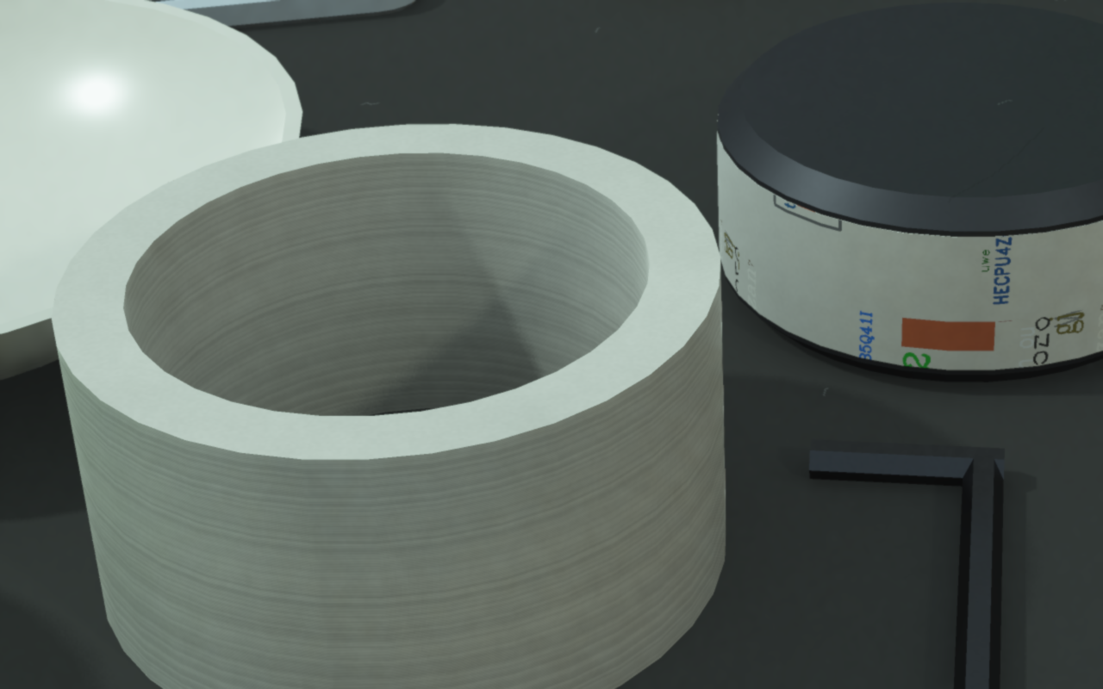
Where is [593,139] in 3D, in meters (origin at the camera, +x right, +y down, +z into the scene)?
(0.008, -0.041, 0.495)

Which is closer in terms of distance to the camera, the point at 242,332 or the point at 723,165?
the point at 242,332

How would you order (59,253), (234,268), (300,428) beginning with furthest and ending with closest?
1. (59,253)
2. (234,268)
3. (300,428)

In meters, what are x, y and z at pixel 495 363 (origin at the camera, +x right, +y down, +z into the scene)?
(-0.009, 0.003, 0.406)

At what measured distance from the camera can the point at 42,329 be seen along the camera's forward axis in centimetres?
39.0

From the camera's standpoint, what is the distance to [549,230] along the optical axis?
386 mm

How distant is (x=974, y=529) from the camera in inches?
14.42

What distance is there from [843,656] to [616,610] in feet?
0.115

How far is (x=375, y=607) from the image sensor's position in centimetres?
32.7

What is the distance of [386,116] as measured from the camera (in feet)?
1.671

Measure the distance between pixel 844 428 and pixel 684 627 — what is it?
59 millimetres

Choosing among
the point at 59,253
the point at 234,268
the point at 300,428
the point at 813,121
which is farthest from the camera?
the point at 59,253

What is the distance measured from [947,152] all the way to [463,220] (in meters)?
0.081

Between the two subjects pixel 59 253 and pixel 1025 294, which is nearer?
pixel 1025 294

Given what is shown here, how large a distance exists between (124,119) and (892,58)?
153 millimetres

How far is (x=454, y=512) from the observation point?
1.051 ft

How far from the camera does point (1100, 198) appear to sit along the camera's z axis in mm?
394

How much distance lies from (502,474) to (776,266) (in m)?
0.109

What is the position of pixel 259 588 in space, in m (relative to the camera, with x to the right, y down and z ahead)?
(-0.039, 0.033, 0.329)

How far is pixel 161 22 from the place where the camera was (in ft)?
1.604

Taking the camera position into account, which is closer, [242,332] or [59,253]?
[242,332]

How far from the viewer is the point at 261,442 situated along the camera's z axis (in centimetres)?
31.9

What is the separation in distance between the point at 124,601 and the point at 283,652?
0.103 feet
